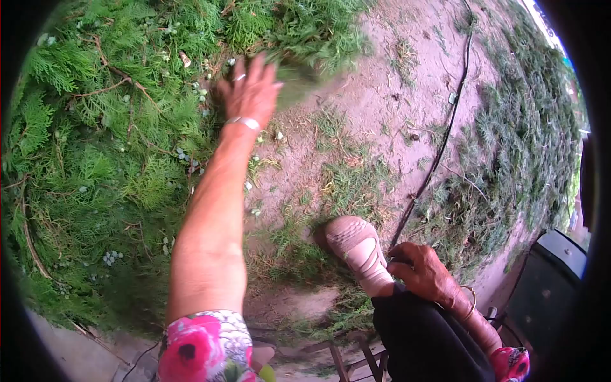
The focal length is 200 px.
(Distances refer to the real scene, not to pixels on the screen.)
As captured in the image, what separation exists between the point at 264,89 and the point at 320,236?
1.037 ft

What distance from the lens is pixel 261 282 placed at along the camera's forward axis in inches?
17.84

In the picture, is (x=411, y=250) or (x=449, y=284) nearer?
(x=449, y=284)

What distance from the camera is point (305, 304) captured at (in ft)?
1.58

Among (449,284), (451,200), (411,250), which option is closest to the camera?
(449,284)

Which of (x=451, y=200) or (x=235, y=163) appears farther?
(x=451, y=200)

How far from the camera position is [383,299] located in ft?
0.98

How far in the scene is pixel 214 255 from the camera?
16.6 centimetres

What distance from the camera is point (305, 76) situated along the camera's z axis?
33.5cm

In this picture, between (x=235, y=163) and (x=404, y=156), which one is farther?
(x=404, y=156)

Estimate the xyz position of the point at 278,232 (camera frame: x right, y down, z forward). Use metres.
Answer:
(-0.041, 0.107, 0.414)

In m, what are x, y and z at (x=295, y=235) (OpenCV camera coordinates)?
(-0.003, 0.114, 0.416)

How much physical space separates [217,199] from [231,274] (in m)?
0.08

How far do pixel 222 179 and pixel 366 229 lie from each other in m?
0.30

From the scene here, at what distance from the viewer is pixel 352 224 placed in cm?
37.7

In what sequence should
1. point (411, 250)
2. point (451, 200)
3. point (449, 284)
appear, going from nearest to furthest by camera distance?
point (449, 284), point (411, 250), point (451, 200)

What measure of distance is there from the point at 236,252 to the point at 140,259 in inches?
19.01

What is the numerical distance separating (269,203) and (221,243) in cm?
22.0

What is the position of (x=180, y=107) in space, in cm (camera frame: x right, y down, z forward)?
(-23.1, -14.9, 31.7)

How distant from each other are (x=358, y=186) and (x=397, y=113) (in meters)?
0.18

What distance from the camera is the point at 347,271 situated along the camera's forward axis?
0.44 metres

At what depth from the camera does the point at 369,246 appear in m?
0.38

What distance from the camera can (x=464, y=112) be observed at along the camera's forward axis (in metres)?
0.34
